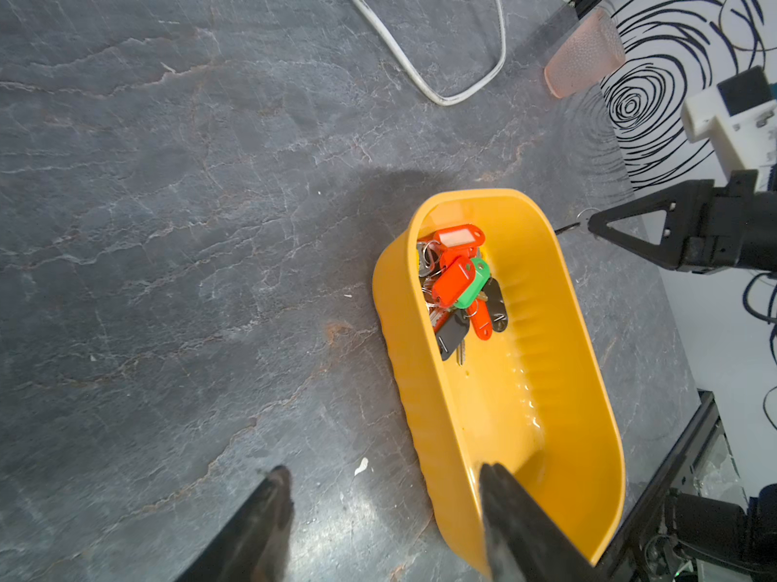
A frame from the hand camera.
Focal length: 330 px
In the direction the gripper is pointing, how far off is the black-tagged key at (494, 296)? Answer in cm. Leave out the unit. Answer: 20.2
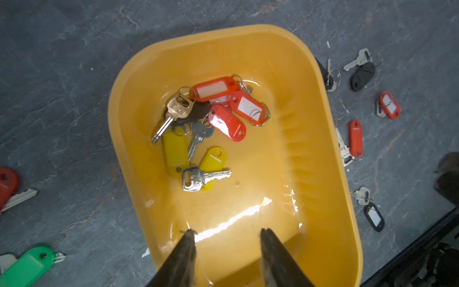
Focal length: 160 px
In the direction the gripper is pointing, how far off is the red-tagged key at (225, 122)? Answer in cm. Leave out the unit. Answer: 10.0
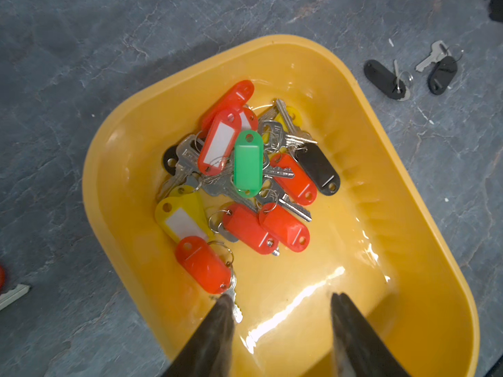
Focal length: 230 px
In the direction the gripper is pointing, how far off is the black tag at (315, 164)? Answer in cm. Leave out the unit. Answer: 11.8
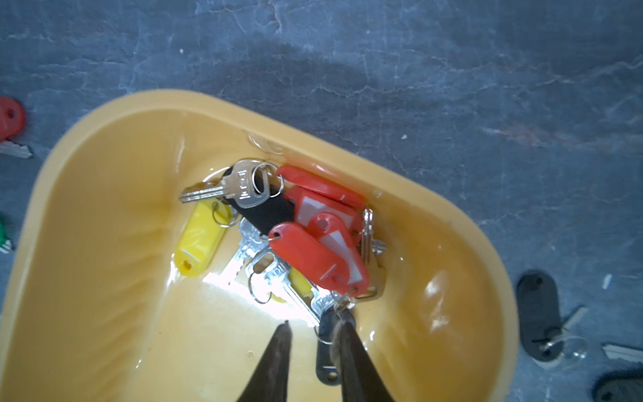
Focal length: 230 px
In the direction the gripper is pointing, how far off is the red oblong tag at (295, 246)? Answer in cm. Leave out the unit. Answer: 3.3
